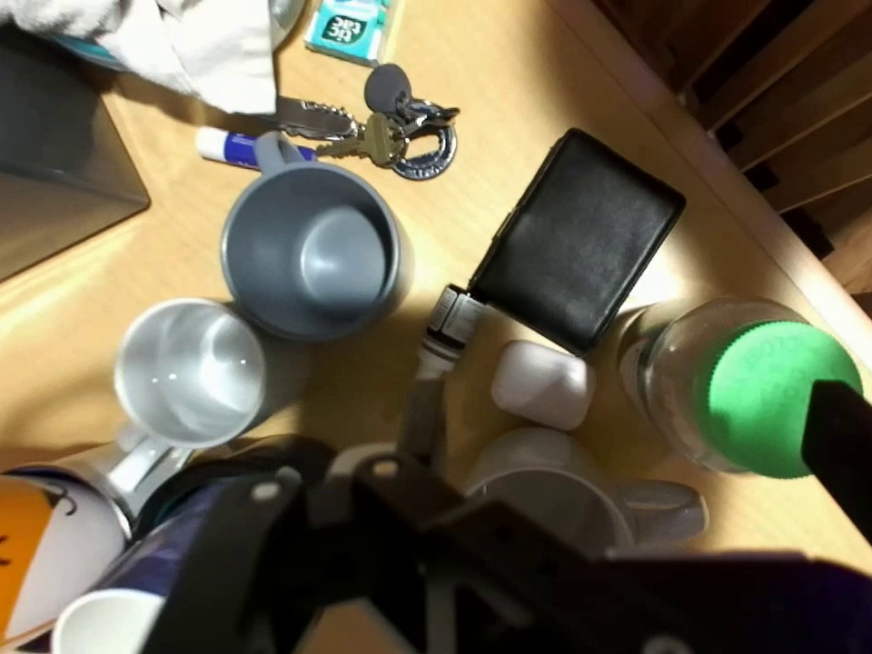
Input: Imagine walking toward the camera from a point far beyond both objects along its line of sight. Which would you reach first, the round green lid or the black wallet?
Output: the black wallet
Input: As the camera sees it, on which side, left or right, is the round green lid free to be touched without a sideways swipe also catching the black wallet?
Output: right
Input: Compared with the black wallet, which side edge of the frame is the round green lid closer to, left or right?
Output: right
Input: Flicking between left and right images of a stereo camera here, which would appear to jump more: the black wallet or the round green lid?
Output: the round green lid
